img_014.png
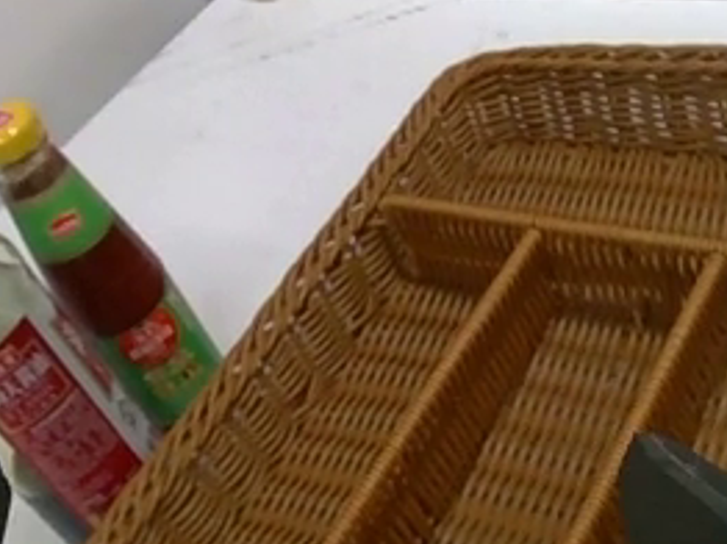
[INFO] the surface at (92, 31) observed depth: 93 centimeters
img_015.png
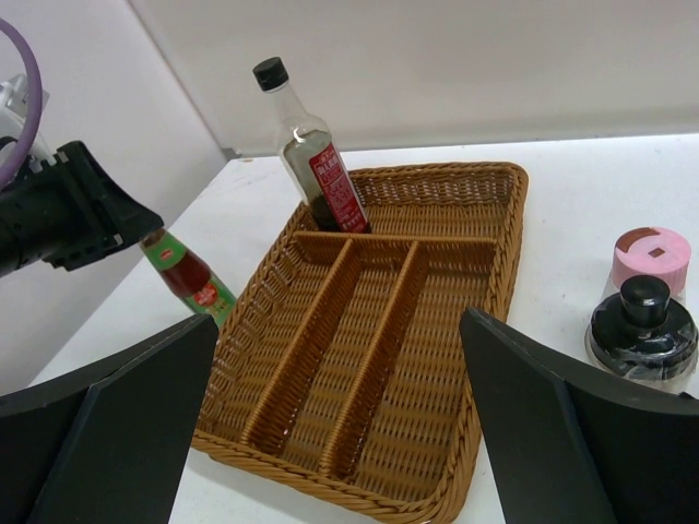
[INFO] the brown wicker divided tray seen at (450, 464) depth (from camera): 29 centimeters
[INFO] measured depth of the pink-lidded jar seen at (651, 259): 30 centimeters
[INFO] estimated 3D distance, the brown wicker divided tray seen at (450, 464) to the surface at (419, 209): 35 centimeters
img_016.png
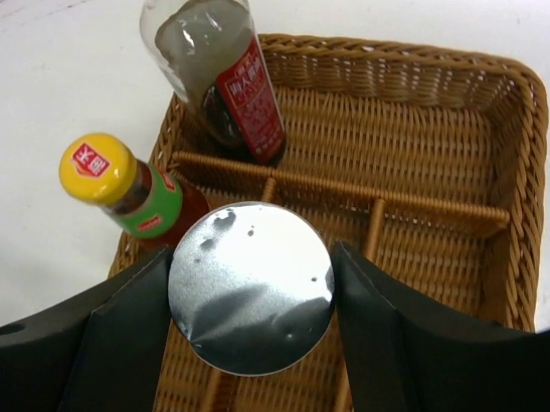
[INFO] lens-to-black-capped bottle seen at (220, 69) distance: 22 centimeters
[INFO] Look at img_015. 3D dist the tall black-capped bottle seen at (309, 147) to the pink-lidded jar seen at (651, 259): 32 centimeters
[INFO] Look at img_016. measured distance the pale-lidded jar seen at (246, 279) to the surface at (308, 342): 3 centimeters
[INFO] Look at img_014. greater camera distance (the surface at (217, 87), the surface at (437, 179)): the surface at (217, 87)
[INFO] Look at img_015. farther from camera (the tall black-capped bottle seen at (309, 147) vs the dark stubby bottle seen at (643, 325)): the tall black-capped bottle
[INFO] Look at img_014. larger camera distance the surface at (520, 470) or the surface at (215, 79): the surface at (215, 79)
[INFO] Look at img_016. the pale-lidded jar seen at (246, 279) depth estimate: 13 centimeters
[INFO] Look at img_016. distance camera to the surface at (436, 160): 34 centimeters
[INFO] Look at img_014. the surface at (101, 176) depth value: 77 centimeters
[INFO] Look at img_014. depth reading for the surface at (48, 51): 89 centimeters
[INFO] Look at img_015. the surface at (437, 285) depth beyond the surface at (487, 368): 36 centimeters
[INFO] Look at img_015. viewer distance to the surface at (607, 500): 7 centimeters
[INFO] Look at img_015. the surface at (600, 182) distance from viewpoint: 51 centimeters
